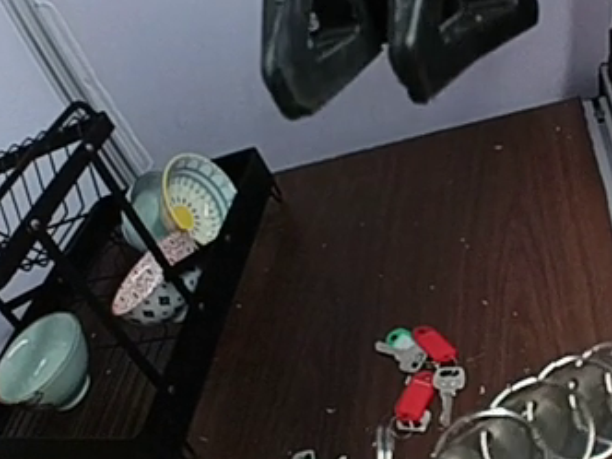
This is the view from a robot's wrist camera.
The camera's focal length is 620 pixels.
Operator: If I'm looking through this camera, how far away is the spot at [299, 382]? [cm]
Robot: About 53.8cm.
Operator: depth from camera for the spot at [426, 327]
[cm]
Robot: About 51.8cm.
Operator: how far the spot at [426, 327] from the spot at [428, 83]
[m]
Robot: About 0.415m.
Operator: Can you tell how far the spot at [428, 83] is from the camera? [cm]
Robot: About 12.7cm.
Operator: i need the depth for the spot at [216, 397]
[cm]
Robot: About 56.8cm.
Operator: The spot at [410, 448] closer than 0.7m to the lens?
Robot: Yes.
